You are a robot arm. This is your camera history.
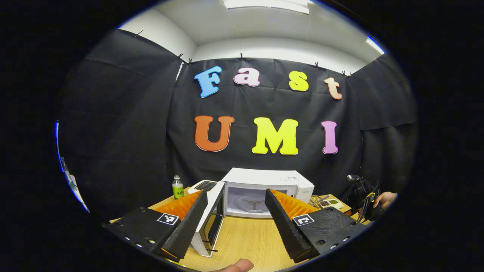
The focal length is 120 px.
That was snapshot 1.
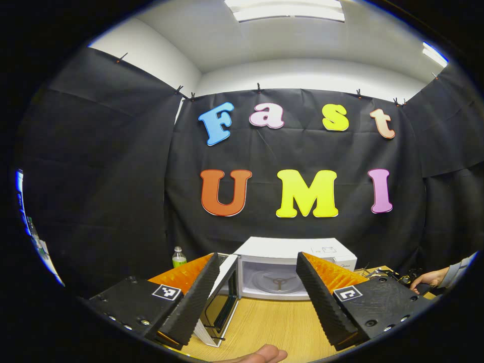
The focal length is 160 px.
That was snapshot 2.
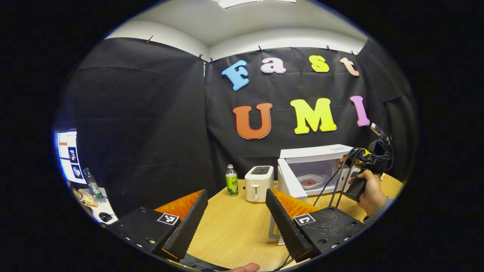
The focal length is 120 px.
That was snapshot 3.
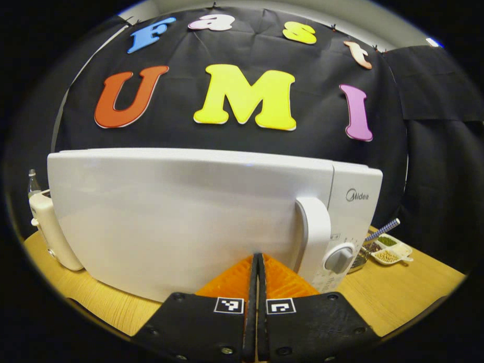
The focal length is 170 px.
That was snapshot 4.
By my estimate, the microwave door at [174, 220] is 119 millimetres from the camera.
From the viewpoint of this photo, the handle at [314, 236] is 100 millimetres away.
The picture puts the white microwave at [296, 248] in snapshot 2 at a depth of 497 millimetres.
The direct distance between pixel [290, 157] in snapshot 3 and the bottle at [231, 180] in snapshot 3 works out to 303 millimetres.
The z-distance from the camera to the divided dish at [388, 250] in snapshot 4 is 252 millimetres.
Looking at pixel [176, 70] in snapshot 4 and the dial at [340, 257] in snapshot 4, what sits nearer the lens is the dial at [340, 257] in snapshot 4.
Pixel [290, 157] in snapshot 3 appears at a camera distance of 462 millimetres.
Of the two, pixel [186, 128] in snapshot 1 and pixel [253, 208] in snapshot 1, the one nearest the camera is pixel [253, 208] in snapshot 1.
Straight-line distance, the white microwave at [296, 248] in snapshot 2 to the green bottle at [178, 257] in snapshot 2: 447 millimetres.
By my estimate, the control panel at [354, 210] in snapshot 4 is 128 millimetres from the camera.
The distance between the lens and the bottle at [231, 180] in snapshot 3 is 558 millimetres.
